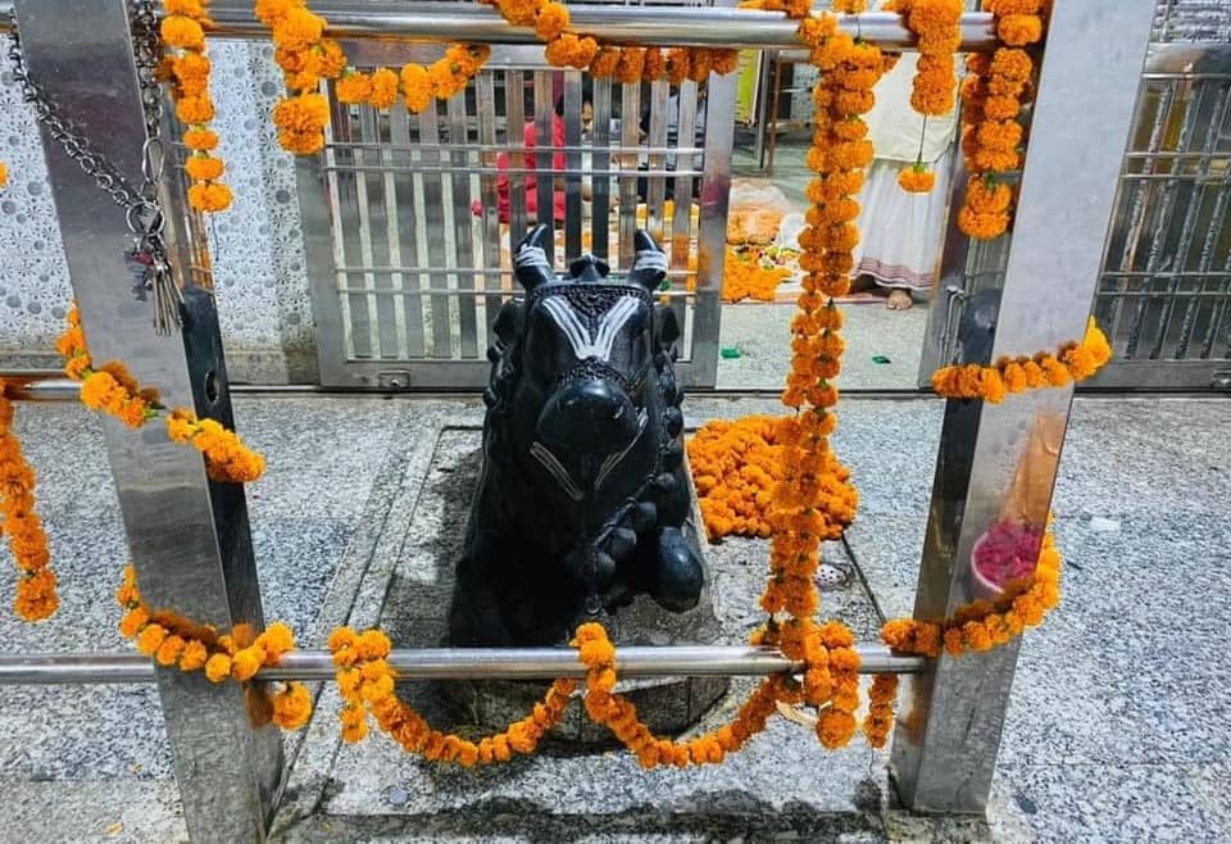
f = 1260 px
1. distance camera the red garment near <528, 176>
335.1 centimetres from the camera.
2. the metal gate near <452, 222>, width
About 117.0 centimetres, judging by the image.
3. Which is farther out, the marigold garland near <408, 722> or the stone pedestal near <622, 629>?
That would be the stone pedestal.
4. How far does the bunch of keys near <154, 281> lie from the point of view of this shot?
Around 154.0 centimetres.
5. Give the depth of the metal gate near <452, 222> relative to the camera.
It's 342.1 centimetres away.
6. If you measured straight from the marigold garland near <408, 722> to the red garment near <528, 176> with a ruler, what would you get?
Straight line: 189.4 centimetres.
